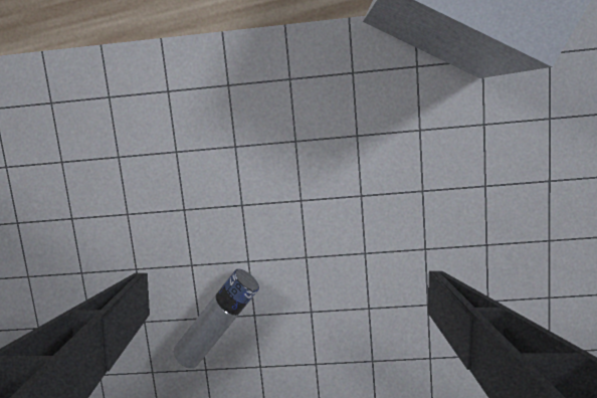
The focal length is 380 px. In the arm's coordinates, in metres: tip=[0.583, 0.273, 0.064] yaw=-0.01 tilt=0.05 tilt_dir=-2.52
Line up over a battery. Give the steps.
Battery: pixel (215, 319)
Spot straight below the gripper: (293, 241)
Offset right in the image ≈ -0.035 m
Offset up in the image ≈ -0.032 m
Image right, in the arm's axes = (cos(yaw), sin(yaw)) = (cos(-0.01), sin(-0.01)) = (1.000, -0.010)
Image up, in the arm's axes = (-sin(yaw), cos(yaw)) = (0.010, 1.000)
Move = offset right × image right + offset up × image up = -0.035 × (1.000, -0.010) + (-0.032) × (0.010, 1.000) = (-0.035, -0.032) m
Goal = tip + move = (0.583, 0.273) + (-0.035, -0.032) = (0.548, 0.241) m
Length of the move = √((-0.035)² + (-0.032)²) = 0.047 m
Lined up before moving (within 0.02 m)? 0.047 ≥ 0.02, so no
